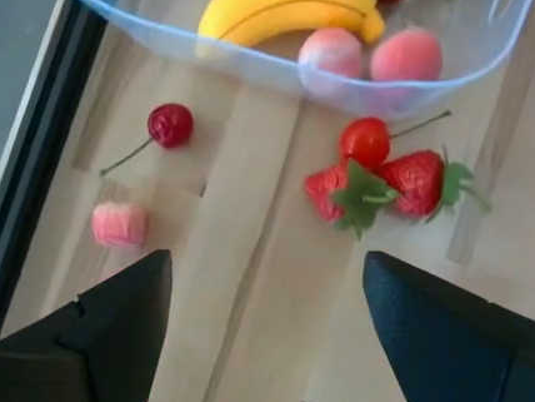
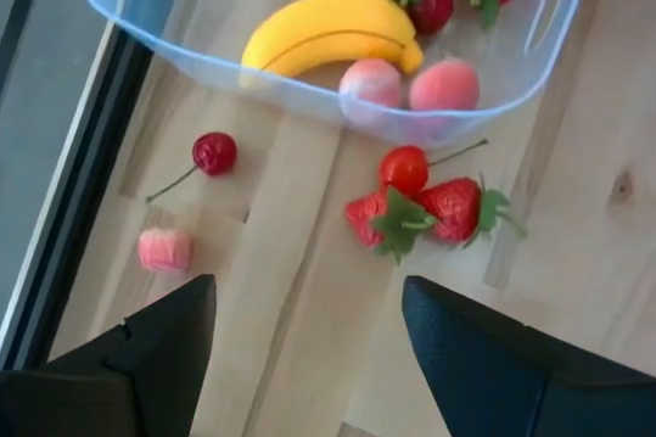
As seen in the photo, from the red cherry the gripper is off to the right.
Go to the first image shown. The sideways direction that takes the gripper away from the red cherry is right.
